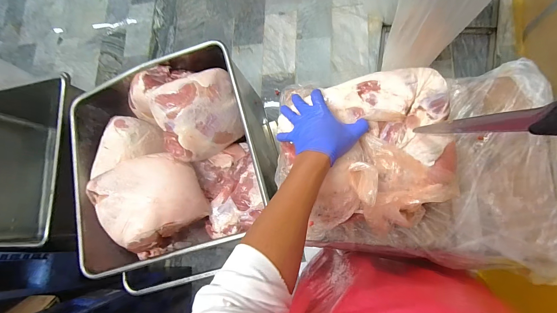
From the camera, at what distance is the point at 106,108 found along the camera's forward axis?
1090 mm

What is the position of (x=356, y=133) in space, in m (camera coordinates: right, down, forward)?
(0.138, -0.041, 0.483)

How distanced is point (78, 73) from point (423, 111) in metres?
2.121

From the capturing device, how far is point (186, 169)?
88.1 cm

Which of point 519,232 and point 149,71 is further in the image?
point 149,71

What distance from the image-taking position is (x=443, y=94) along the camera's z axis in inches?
19.67

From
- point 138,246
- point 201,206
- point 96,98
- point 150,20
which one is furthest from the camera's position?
point 150,20

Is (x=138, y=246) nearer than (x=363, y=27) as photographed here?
Yes

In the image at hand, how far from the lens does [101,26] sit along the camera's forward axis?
5.442 feet

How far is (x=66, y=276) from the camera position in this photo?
47.03 inches

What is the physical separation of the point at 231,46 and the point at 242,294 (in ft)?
5.194

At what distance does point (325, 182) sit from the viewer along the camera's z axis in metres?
0.500

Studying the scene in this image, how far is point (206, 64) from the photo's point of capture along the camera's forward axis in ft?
3.426

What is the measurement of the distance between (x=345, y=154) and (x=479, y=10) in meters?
0.778

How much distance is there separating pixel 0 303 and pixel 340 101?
1284 millimetres

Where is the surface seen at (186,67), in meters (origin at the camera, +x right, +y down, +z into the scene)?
(-0.341, -0.329, 1.008)

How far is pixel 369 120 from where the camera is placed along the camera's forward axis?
0.513 metres

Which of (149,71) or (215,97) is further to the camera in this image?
(149,71)

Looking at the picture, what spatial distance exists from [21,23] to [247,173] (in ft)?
6.491

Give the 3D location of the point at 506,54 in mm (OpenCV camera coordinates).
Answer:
(1108, -495, 1323)

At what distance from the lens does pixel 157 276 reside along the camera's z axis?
1.473 meters

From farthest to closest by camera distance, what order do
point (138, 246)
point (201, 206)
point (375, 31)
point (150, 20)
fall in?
point (150, 20)
point (375, 31)
point (201, 206)
point (138, 246)

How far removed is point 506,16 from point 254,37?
128.4 cm
